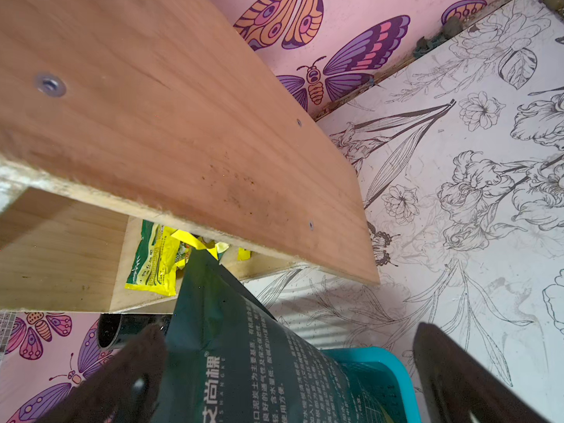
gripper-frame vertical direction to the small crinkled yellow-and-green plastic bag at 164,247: Down.
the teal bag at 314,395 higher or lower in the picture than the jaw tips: Lower.
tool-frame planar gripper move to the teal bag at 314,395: 16 mm to the right / 117 mm down.
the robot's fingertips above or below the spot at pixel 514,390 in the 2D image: Above.
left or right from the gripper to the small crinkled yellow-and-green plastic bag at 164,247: Left.
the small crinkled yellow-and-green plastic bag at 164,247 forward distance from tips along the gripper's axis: 199 mm.
